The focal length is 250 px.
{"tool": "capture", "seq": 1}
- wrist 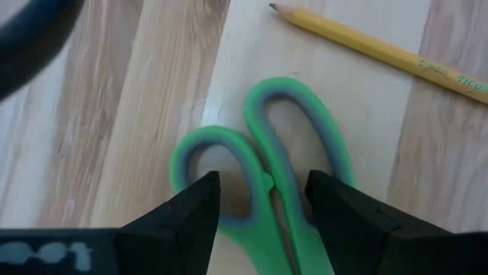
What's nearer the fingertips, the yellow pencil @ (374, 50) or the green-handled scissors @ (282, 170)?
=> The green-handled scissors.
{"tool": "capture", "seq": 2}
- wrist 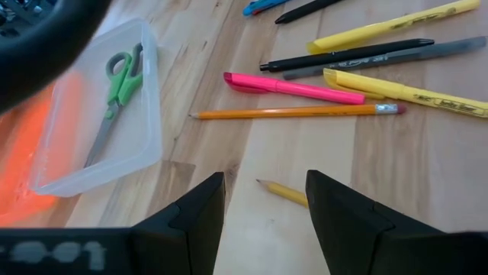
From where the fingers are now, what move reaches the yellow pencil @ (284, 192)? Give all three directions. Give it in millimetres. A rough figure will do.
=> Right 19 mm, then down 45 mm, then forward 64 mm.
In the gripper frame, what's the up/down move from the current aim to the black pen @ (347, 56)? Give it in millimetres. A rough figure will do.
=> Up 51 mm.
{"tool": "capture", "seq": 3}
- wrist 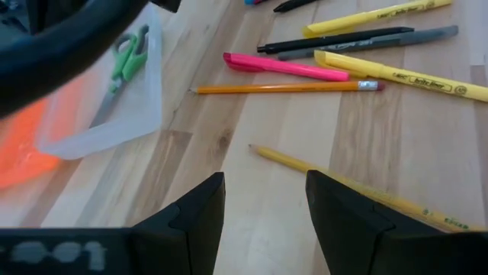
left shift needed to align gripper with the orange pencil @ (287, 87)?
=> Nope.
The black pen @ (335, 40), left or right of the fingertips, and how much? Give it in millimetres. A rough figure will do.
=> Right 76 mm.
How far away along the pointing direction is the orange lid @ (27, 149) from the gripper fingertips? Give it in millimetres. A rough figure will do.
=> Approx. 186 mm.
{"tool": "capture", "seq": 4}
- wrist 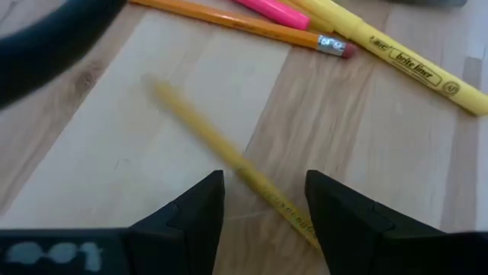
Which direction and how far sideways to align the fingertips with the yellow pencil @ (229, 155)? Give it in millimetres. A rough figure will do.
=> Left 18 mm.
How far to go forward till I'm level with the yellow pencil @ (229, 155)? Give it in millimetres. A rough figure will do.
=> Approx. 10 mm.
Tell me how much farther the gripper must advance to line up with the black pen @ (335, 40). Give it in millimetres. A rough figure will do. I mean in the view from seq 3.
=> Approx. 159 mm.
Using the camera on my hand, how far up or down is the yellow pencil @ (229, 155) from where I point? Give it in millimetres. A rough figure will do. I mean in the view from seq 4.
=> Up 8 mm.
